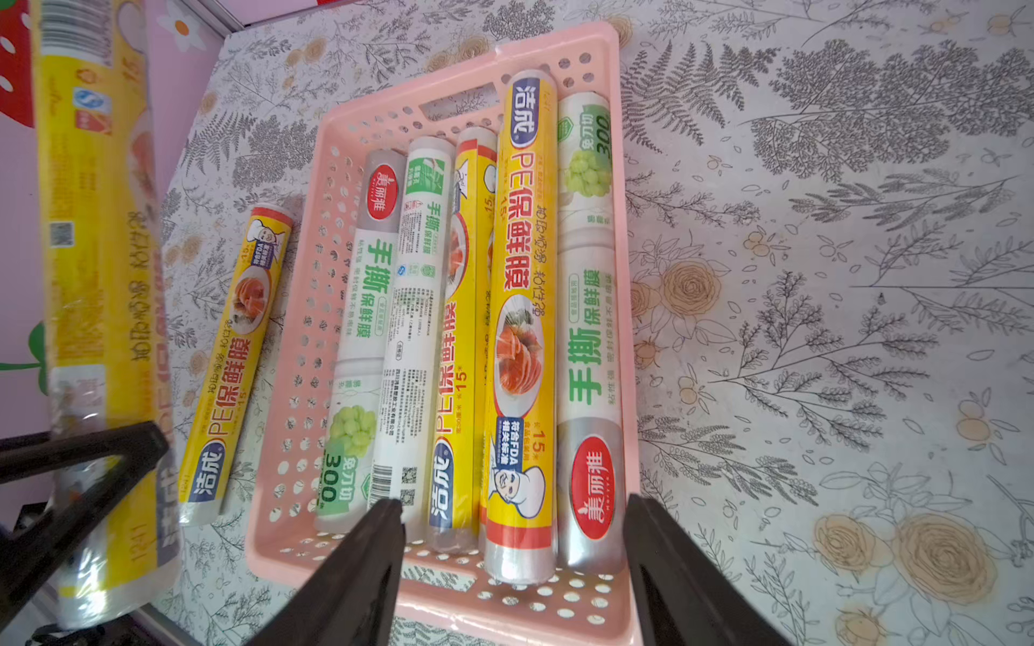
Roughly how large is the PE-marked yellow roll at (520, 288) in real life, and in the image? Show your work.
Real size ~ 30.5 cm
Opposite edges: (518, 583), (522, 71)
Apparent size = sqrt((522 - 518)**2 + (583 - 71)**2) = 512 px
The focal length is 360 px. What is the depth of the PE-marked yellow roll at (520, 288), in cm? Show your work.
Depth = focal length * real size / apparent size = 360 * 30.5 / 512 = 21.4 cm
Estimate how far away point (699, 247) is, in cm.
26.6
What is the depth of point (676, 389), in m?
0.25
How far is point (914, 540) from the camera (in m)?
0.19
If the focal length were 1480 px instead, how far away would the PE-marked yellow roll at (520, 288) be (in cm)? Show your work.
Depth = focal length * real size / apparent size = 1480 * 30.5 / 512 = 88.2 cm
